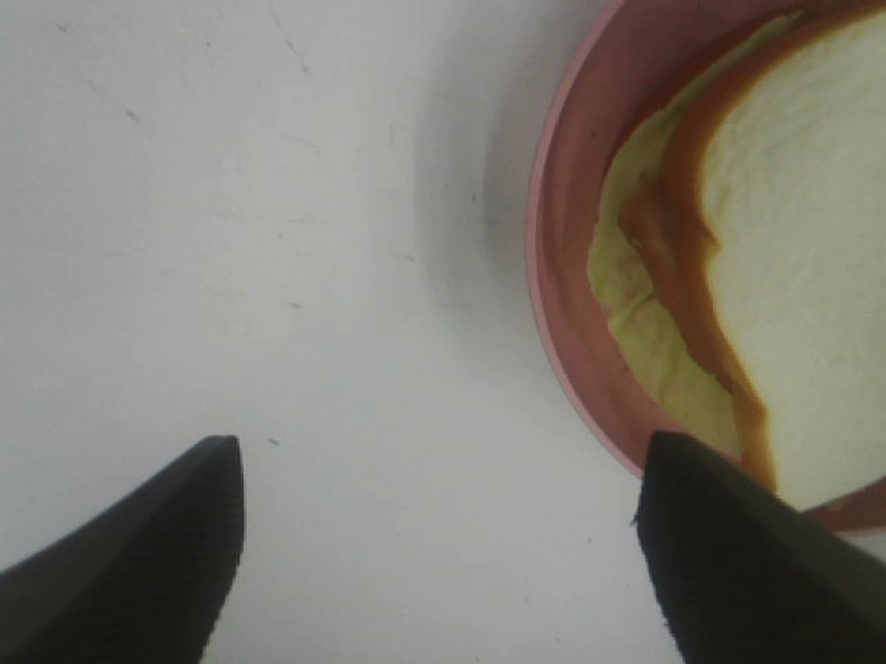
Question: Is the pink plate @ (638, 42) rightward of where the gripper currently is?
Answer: yep

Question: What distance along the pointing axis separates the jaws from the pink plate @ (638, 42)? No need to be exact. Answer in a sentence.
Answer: The remaining forward travel before the fingers are even with the pink plate @ (638, 42) is 13 cm.

